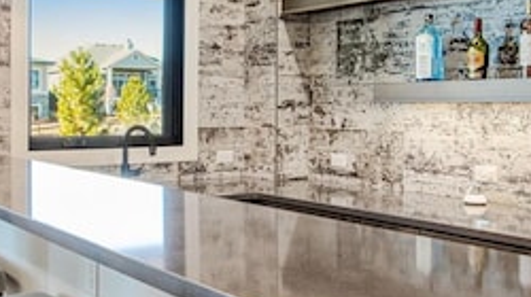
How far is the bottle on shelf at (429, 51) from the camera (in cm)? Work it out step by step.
Opposite edges: (429, 14), (428, 81)
True size ≈ 31.0 cm
Apparent size = √((429 - 428)² + (81 - 14)²) = 67 px
Focal length ≈ 730 px
Depth = focal length × true size / apparent size = 730 × 31.0 / 67 = 337.8 cm
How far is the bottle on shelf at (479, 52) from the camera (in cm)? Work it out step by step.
Opposite edges: (479, 17), (477, 79)
True size ≈ 27.2 cm
Apparent size = √((479 - 477)² + (79 - 17)²) = 62 px
Depth = focal length × true size / apparent size = 730 × 27.2 / 62 = 320.3 cm
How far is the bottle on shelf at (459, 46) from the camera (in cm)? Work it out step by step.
Opposite edges: (458, 12), (452, 79)
True size ≈ 31.5 cm
Apparent size = √((458 - 452)² + (79 - 12)²) = 67 px
Depth = focal length × true size / apparent size = 730 × 31.5 / 67 = 343.2 cm
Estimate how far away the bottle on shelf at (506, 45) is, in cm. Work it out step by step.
Opposite edges: (507, 20), (507, 78)
True size ≈ 24.8 cm
Apparent size = 78 - 20 = 58 px
Depth = focal length × true size / apparent size = 730 × 24.8 / 58 = 312.1 cm
